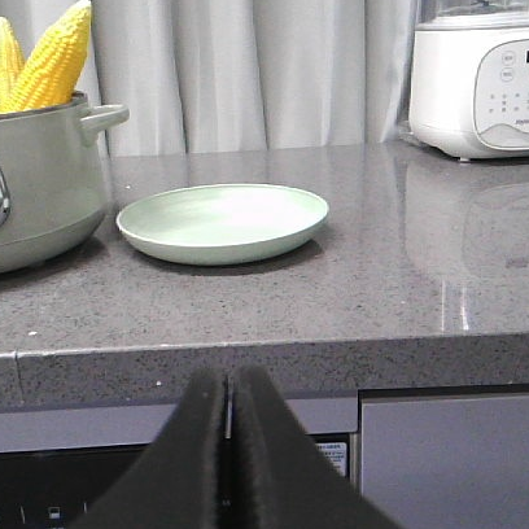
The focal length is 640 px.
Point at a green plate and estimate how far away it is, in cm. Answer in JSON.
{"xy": [221, 222], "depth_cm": 64.1}
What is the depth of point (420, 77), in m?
0.881
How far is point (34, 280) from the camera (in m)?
0.538
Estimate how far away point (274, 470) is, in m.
0.082
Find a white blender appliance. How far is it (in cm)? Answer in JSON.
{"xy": [503, 69], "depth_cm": 77.3}
